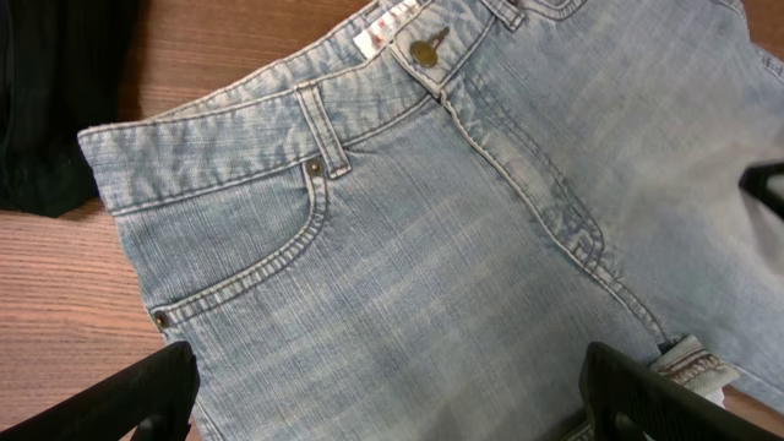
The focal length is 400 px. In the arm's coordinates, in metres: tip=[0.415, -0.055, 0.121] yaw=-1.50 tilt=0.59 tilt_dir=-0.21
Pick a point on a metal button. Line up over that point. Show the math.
Metal button: at (314, 163)
Spot straight below the gripper: (348, 306)
Offset right in the picture ≈ -0.021 m
Offset up in the picture ≈ 0.079 m
Picture right, in the arm's axes = (cos(yaw), sin(yaw)) = (cos(-1.50), sin(-1.50)) = (0.071, -0.997)
Picture up, in the arm's axes = (-sin(yaw), cos(yaw)) = (0.997, 0.071)
Move = offset right × picture right + offset up × picture up = -0.021 × (0.071, -0.997) + 0.079 × (0.997, 0.071) = (0.077, 0.027) m
Target = tip + move = (0.415, -0.055) + (0.077, 0.027) = (0.492, -0.028) m
Length of the move = √(0.077² + 0.027²) = 0.082 m
Lined up before moving (within 0.02 m)? 0.082 ≥ 0.02, so no
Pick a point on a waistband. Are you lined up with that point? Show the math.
Waistband: at (316, 102)
Spot straight below the gripper: (348, 306)
Offset right in the picture ≈ -0.021 m
Offset up in the picture ≈ 0.112 m
Picture right, in the arm's axes = (cos(yaw), sin(yaw)) = (cos(-1.50), sin(-1.50)) = (0.071, -0.997)
Picture up, in the arm's axes = (-sin(yaw), cos(yaw)) = (0.997, 0.071)
Move = offset right × picture right + offset up × picture up = -0.021 × (0.071, -0.997) + 0.112 × (0.997, 0.071) = (0.110, 0.029) m
Target = tip + move = (0.415, -0.055) + (0.110, 0.029) = (0.525, -0.026) m
Length of the move = √(0.110² + 0.029²) = 0.114 m
Lined up (within 0.02 m)? 0.114 ≥ 0.02, so no
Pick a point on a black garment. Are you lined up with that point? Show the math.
Black garment: at (64, 36)
Spot straight below the gripper: (348, 306)
Offset right in the picture ≈ -0.131 m
Offset up in the picture ≈ 0.122 m
Picture right, in the arm's axes = (cos(yaw), sin(yaw)) = (cos(-1.50), sin(-1.50)) = (0.071, -0.997)
Picture up, in the arm's axes = (-sin(yaw), cos(yaw)) = (0.997, 0.071)
Move = offset right × picture right + offset up × picture up = -0.131 × (0.071, -0.997) + 0.122 × (0.997, 0.071) = (0.112, 0.139) m
Target = tip + move = (0.415, -0.055) + (0.112, 0.139) = (0.527, 0.084) m
Length of the move = √(0.112² + 0.139²) = 0.179 m
Lined up (within 0.02 m)? 0.179 ≥ 0.02, so no
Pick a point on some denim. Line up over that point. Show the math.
Denim: at (407, 224)
Spot straight below the gripper: (348, 306)
Offset right in the picture ≈ 0.033 m
Offset up in the picture ≈ 0.046 m
Picture right, in the arm's axes = (cos(yaw), sin(yaw)) = (cos(-1.50), sin(-1.50)) = (0.071, -0.997)
Picture up, in the arm's axes = (-sin(yaw), cos(yaw)) = (0.997, 0.071)
Move = offset right × picture right + offset up × picture up = 0.033 × (0.071, -0.997) + 0.046 × (0.997, 0.071) = (0.048, -0.030) m
Target = tip + move = (0.415, -0.055) + (0.048, -0.030) = (0.463, -0.085) m
Length of the move = √(0.048² + (-0.030)²) = 0.057 m
Lined up before moving (within 0.02 m)? 0.057 ≥ 0.02, so no
